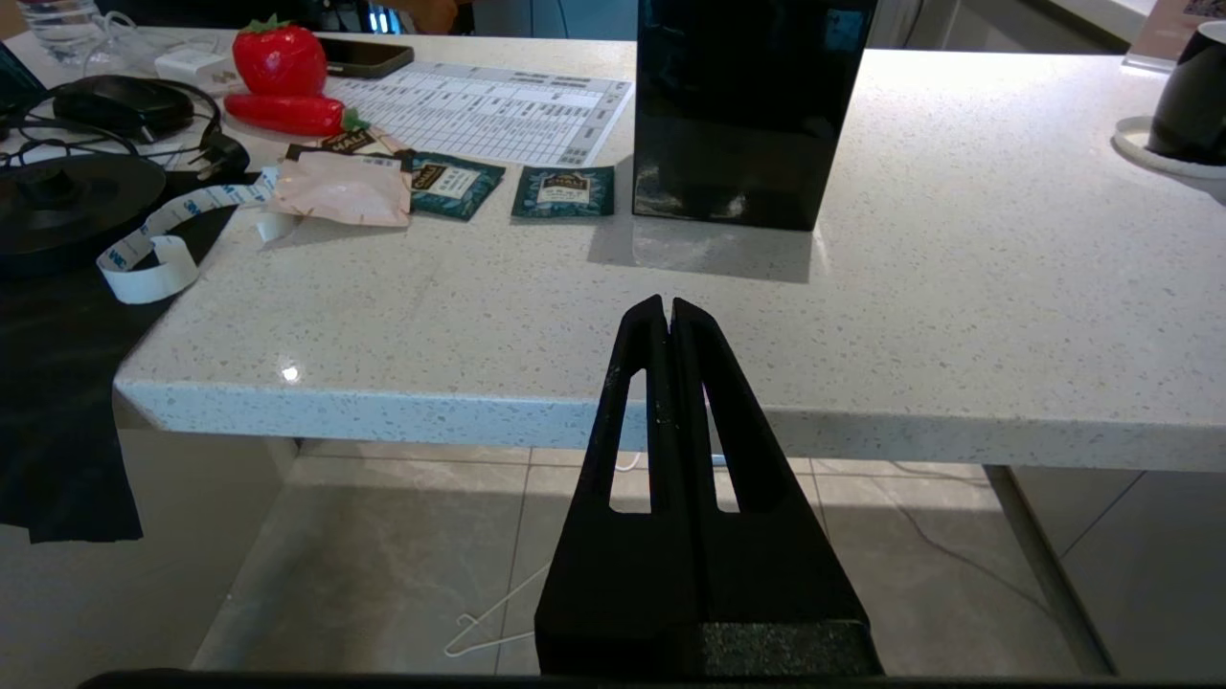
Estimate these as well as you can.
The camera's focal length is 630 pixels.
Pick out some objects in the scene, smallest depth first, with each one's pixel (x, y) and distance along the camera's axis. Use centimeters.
- white measuring tape: [177, 269]; 37.4 cm
- black box: [741, 105]; 38.9 cm
- pink packet: [349, 189]; 43.6 cm
- teal tea packet: [442, 185]; 46.9 cm
- teal tea packet: [541, 192]; 47.2 cm
- black computer mouse: [137, 109]; 51.9 cm
- red chili pepper: [296, 115]; 53.5 cm
- white coaster: [1130, 137]; 55.8 cm
- red chili pepper: [272, 56]; 56.1 cm
- black smartphone: [351, 58]; 68.6 cm

